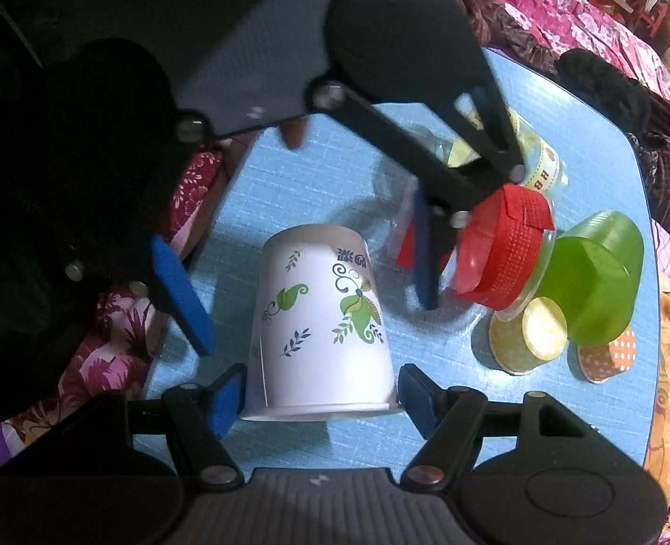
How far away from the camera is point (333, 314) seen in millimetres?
116

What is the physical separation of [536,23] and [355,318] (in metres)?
1.197

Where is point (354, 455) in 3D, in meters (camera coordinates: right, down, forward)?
(0.011, 0.096, 0.167)

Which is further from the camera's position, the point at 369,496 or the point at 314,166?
the point at 314,166

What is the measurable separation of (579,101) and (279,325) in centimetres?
42.2

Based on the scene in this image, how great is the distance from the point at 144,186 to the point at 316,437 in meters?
0.144

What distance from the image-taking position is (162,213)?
0.091 meters

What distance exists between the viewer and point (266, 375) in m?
0.110

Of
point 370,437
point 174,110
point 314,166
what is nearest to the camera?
point 174,110

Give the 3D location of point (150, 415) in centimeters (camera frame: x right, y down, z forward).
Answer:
(-5.0, 3.8, 8.0)

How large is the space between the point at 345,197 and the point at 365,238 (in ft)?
0.095

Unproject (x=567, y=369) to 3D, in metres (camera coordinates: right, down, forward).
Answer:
(0.161, 0.064, 0.198)

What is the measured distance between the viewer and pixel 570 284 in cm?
17.4

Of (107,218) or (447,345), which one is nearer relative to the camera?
(107,218)

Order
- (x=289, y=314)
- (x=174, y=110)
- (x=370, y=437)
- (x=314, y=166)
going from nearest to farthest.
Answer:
(x=174, y=110), (x=289, y=314), (x=370, y=437), (x=314, y=166)

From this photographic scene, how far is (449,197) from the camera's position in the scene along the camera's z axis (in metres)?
0.104

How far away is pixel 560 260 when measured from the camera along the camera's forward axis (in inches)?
6.96

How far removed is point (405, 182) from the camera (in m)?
0.223

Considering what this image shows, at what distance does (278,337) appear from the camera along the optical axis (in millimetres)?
114

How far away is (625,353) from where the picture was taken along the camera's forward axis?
0.570 feet

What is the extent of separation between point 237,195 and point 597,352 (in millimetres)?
258

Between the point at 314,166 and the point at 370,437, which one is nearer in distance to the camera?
the point at 370,437

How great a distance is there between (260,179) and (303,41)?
14.8 cm
